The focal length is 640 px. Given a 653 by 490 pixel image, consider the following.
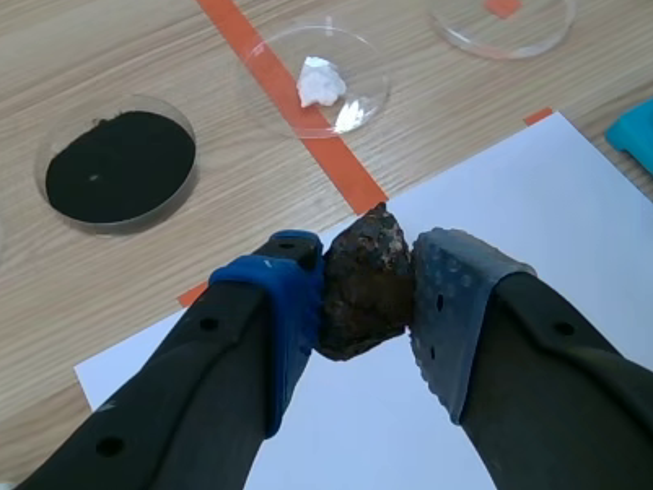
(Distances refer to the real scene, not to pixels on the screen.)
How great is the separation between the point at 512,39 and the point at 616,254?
0.154 meters

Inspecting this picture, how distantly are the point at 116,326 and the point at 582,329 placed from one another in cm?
24.4

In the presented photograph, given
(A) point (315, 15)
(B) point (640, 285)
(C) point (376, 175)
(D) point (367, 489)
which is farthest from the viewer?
(A) point (315, 15)

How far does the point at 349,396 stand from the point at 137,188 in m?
0.157

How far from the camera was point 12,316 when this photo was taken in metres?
0.304

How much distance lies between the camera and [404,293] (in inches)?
5.88

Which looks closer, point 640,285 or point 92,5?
point 640,285

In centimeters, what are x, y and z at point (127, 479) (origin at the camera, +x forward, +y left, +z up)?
(7.2, 2.3, -2.7)

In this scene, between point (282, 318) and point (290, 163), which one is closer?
point (282, 318)

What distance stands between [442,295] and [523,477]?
40 mm

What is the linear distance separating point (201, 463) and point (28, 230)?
27.9 centimetres

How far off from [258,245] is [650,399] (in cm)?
25.3

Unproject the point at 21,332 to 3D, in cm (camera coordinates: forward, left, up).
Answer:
(29.9, 14.5, -4.2)

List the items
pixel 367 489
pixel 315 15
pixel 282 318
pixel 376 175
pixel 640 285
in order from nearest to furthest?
pixel 282 318 < pixel 367 489 < pixel 640 285 < pixel 376 175 < pixel 315 15

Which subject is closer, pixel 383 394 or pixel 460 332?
pixel 460 332

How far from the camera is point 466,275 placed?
0.404 feet

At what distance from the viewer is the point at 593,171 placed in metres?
0.346

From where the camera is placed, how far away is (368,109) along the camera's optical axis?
36.9 cm

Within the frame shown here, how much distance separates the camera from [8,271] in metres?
0.316

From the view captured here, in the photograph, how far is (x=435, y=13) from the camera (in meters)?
0.409

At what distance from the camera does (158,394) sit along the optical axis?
0.281ft

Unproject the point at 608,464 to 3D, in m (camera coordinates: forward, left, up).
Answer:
(0.087, -0.038, -0.030)

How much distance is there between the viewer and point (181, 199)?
1.109ft
